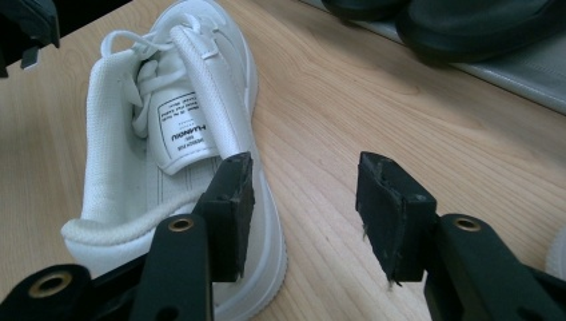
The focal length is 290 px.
I'd like the distance from the camera to the spot at (202, 232).
1. 6.6 centimetres
2. 11.0 centimetres
1

How far off is the spot at (511, 100) from whoever took this picture?
1. 19.9 centimetres
2. 27.9 centimetres
1

Is the camera closer to the spot at (151, 24) than to the spot at (317, 216)?
1. No
2. Yes
1

From the camera, how far is the spot at (90, 54)?
1. 36.7 centimetres
2. 67.6 centimetres
1

What's the distance from my viewpoint to the spot at (423, 308)?
1. 14.3 centimetres
2. 31.3 centimetres
1

Tell me how far into the scene the spot at (341, 30) sits, measured from the camera.
1. 28.4 centimetres
2. 40.7 centimetres
3. 19.9 centimetres
4. 58.1 centimetres
1

